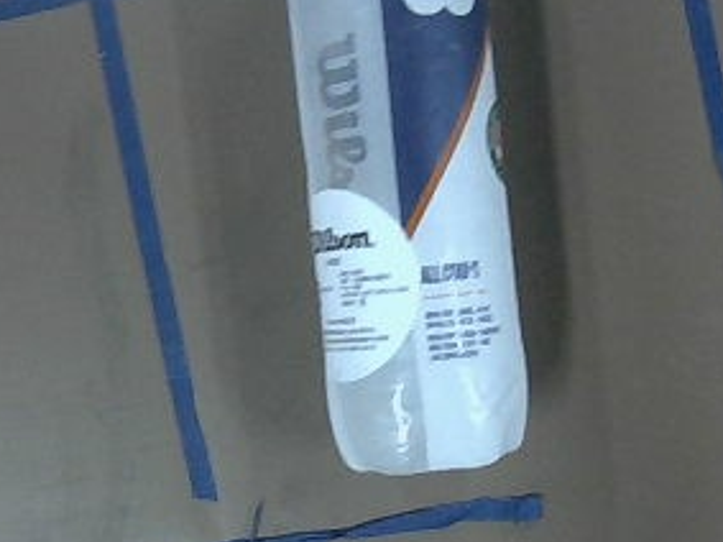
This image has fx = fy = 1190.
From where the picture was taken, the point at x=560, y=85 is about 49.4 cm away.
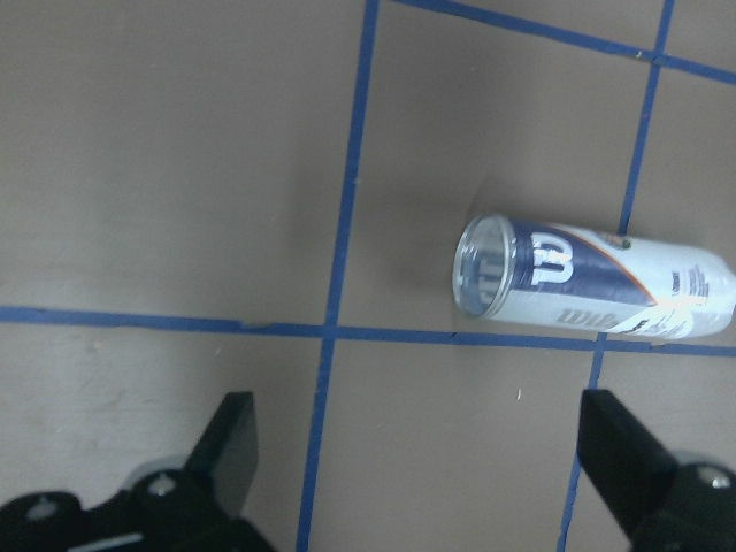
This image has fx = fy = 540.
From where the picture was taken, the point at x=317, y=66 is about 36.6 cm away.
